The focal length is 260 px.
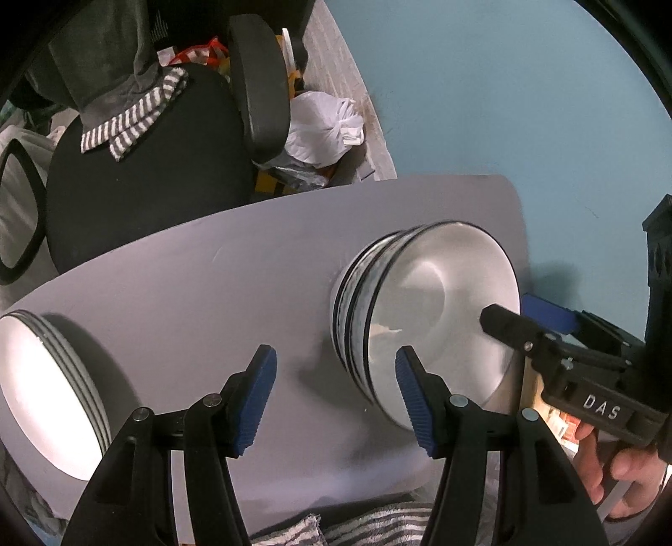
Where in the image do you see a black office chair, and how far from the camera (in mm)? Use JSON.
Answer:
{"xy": [139, 168], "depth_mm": 316}

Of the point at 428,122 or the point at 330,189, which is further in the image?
the point at 428,122

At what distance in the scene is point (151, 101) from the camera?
0.909 ft

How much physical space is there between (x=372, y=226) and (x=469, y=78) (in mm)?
289

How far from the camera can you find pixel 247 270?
0.580 ft

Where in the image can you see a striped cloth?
(130, 118)

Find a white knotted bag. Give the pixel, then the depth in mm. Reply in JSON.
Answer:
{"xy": [324, 130], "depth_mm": 526}

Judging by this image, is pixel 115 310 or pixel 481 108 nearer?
pixel 115 310

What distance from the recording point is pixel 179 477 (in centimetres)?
16.5

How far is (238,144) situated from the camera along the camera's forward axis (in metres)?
0.360

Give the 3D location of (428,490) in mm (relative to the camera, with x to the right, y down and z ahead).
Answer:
(132, 295, 258)

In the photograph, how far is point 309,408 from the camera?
0.198 m

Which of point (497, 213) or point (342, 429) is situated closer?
point (342, 429)

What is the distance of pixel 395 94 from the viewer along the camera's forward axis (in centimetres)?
41.1

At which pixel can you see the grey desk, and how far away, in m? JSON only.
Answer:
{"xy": [235, 286], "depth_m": 0.175}

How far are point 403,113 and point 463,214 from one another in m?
0.332

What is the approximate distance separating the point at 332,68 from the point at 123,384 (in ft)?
2.870

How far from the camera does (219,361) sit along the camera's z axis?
0.175m

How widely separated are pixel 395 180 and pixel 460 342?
0.458 feet

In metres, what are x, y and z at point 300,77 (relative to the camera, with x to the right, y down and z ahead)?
(-0.137, -0.833, 0.799)

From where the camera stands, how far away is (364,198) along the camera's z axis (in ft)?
0.649
